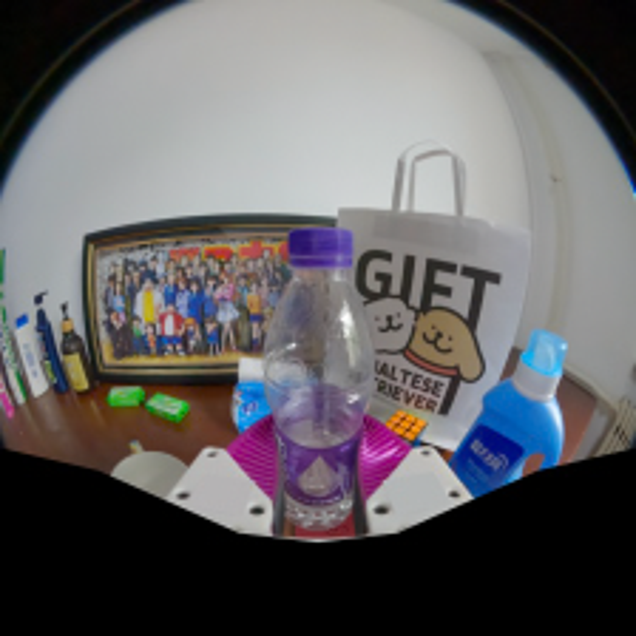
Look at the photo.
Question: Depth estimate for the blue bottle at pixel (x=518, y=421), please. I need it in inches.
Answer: 6.5 in.

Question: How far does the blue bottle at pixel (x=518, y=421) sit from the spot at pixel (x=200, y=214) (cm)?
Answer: Straight line: 63.6 cm.

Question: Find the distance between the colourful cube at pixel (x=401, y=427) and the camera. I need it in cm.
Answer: 31.1 cm.

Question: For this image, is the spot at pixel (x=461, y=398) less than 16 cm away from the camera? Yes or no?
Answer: no

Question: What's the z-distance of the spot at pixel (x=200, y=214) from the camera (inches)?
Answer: 18.2 in.

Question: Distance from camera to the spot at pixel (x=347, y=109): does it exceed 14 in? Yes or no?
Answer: yes

